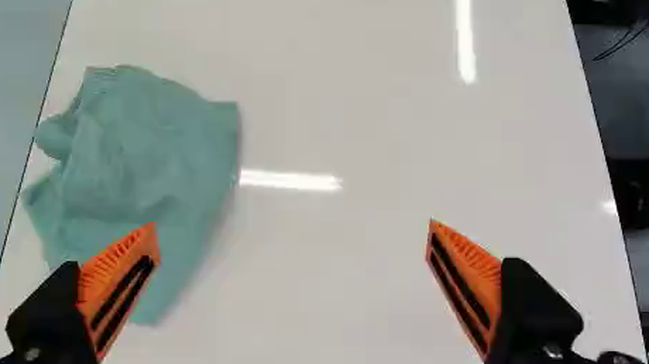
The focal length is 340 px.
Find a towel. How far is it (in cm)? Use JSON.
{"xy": [137, 178], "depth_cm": 28.8}
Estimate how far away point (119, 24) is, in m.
0.394
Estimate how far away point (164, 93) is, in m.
0.338
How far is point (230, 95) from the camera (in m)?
0.365
